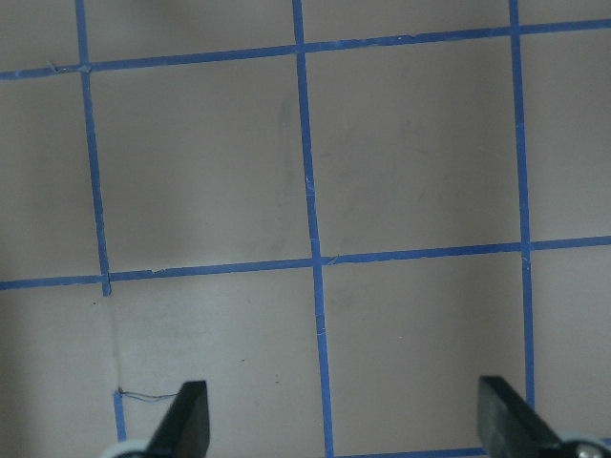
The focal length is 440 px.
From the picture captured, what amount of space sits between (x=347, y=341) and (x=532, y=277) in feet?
0.730

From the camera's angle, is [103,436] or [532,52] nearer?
[532,52]

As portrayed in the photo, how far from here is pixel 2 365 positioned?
1.718ft

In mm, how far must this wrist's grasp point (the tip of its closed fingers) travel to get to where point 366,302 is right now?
357

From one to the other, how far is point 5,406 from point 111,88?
0.399 meters

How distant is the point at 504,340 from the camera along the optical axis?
512mm

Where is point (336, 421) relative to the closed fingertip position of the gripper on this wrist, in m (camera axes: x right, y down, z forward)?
(0.022, 0.169, 0.362)

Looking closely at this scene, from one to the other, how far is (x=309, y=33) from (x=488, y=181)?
0.846ft

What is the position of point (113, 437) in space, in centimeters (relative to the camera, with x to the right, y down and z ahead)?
(-23.2, 24.9, 52.8)

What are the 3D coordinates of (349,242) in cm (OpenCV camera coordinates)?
(4.8, 1.6, 50.6)

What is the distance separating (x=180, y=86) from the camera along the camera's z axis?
0.496m

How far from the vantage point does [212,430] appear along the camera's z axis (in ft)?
1.724

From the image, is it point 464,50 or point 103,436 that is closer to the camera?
point 464,50

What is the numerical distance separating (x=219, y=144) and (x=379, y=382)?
0.330m

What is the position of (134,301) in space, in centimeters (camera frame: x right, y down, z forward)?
(-20.1, 8.5, 51.5)

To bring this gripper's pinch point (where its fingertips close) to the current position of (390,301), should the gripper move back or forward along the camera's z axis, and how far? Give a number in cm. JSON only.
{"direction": "forward", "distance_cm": 35.1}

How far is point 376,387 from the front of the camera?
51.8 cm

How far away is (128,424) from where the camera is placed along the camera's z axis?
0.526 meters

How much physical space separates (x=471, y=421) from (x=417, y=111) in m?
0.364

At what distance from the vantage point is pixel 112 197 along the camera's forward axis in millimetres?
507

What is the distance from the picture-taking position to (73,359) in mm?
522

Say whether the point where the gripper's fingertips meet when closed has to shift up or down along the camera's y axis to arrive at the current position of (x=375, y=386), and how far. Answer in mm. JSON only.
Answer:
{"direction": "down", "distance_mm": 127}

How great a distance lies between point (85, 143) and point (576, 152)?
55.2cm

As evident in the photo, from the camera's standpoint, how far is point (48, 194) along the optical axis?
508 mm
